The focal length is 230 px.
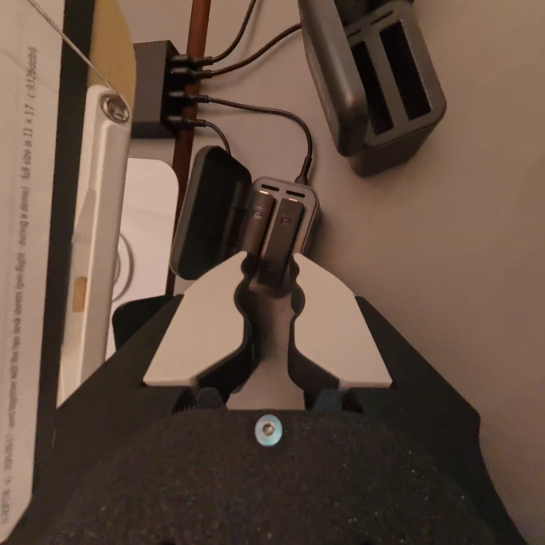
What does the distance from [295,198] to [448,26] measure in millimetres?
170

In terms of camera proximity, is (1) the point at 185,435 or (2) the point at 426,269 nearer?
(1) the point at 185,435

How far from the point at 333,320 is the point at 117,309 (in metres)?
0.128

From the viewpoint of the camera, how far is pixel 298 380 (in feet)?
0.244

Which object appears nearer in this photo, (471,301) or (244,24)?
(471,301)

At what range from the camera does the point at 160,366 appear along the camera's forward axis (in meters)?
0.065

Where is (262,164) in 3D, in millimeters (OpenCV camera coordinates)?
(-9, -95, 202)

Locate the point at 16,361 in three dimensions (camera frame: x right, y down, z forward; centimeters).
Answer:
(-12.1, 4.2, 10.8)

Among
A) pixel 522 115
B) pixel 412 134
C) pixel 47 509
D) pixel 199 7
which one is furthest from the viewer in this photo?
pixel 199 7

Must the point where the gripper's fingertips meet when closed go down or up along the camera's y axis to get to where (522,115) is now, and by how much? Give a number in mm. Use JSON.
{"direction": "up", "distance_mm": 97}

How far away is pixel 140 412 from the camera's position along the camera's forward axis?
0.055 m

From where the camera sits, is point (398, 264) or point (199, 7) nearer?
point (398, 264)

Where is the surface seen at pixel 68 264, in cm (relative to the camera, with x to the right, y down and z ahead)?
(-10.3, -0.4, 11.6)

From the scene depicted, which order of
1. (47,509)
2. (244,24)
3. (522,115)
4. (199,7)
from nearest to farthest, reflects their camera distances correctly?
(47,509) → (522,115) → (244,24) → (199,7)

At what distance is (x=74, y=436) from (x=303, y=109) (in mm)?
233

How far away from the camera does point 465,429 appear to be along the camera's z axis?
0.176ft

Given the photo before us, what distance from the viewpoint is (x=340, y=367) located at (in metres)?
0.067

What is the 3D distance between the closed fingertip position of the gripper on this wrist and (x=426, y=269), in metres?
0.121

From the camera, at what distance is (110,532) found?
3.6 centimetres

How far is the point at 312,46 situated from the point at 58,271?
166 mm

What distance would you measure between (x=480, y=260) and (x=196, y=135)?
257mm

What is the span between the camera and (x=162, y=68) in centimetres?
19.3

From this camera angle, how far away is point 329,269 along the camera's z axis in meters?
0.191

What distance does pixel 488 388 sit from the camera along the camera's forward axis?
0.165 m

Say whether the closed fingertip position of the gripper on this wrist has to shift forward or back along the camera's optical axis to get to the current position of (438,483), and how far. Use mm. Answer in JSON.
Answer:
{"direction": "back", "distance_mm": 101}

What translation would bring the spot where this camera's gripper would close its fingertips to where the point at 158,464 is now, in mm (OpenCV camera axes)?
(-21, 46, -100)
